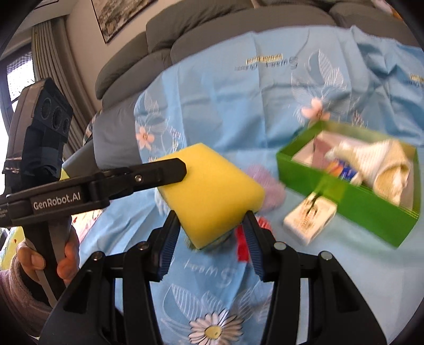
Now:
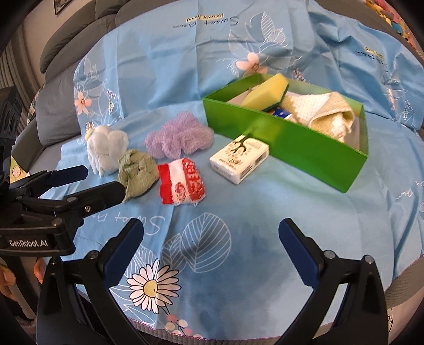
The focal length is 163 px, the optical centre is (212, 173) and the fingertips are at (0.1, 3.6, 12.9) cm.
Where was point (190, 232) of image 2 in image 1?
[261, 288]
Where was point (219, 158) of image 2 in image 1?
[293, 220]
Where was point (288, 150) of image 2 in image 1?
[353, 208]
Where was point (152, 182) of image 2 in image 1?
[226, 236]
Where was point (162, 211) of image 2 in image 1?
[235, 265]
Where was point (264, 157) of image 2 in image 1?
[332, 216]
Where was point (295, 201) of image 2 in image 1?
[355, 261]
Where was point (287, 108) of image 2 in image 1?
[354, 165]
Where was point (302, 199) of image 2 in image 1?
[360, 259]
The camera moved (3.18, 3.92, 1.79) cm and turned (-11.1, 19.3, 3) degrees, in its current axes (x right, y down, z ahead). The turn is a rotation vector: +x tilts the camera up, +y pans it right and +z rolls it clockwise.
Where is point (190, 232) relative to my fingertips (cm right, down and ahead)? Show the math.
Match in image 1: (261, 288)
Lens distortion: too large to triangulate
Estimated depth ~ 18.0 cm
Right of the camera ~ -2.6 cm
Down from the camera ~ 6.8 cm
From the fingertips = (right, down, depth) - fingertips = (-2.6, 6.8, 18.0) - (0.1, 3.6, 12.9) = (-2.7, 3.2, 5.1) cm
Would closing now pinch that exact spot? no
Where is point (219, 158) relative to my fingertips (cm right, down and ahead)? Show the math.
Match in image 1: (293, 220)
Lens distortion: too large to triangulate
Estimated depth ~ 22.0 cm
Right of the camera = (x - centre x) * depth / focal length = (219 - 212) * 22.0 / 163 = 0.9 cm
Down from the camera = (y - centre y) * depth / focal length = (158 - 173) * 22.0 / 163 = -2.0 cm
From the fingertips = (right, down, depth) - fingertips = (0.9, -2.0, 22.0) - (0.1, 3.6, 12.9) = (0.8, -5.6, 9.1) cm
Would closing now pinch that exact spot? no
